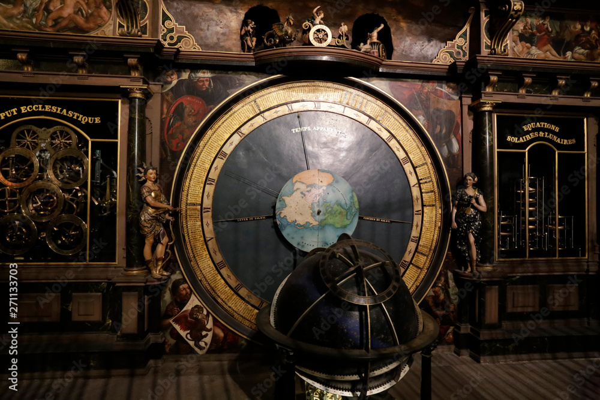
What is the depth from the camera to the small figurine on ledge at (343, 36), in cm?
460.5
